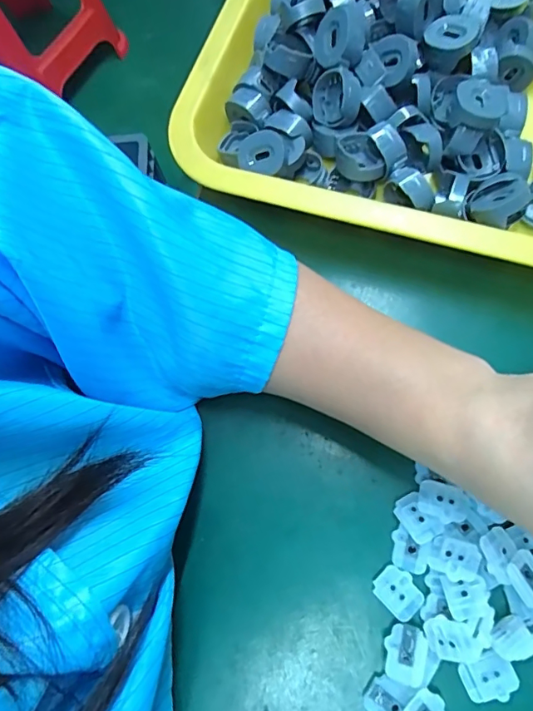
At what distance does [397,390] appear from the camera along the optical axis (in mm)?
191

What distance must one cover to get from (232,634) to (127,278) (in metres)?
0.169

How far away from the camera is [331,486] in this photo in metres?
0.238

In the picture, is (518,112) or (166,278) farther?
(518,112)

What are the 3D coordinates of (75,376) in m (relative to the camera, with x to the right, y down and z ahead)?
(-0.078, 0.008, 0.197)

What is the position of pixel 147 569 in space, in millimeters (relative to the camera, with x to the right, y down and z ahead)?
(-44, 80, 181)

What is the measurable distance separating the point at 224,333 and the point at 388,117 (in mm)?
158

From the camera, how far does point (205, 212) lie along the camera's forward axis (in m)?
0.211

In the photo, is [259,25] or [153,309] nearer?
[153,309]

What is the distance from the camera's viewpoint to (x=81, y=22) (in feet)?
3.954

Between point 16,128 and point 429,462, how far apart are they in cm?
20.9

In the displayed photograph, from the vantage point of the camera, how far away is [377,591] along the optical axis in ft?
0.712

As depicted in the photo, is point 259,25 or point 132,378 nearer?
point 132,378

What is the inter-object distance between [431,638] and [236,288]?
0.563 feet

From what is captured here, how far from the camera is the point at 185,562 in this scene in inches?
9.21

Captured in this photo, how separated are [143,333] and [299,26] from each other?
0.197m

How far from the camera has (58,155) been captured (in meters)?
0.191

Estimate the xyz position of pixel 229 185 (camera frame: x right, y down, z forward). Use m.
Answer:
(-0.020, -0.092, 0.257)

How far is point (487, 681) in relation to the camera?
202mm

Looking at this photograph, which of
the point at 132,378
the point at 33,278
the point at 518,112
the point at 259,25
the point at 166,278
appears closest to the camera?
the point at 33,278

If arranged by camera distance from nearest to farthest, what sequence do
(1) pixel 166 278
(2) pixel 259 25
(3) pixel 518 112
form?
(1) pixel 166 278
(3) pixel 518 112
(2) pixel 259 25

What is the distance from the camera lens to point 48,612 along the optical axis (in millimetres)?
154

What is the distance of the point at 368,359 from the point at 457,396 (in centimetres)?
3.7
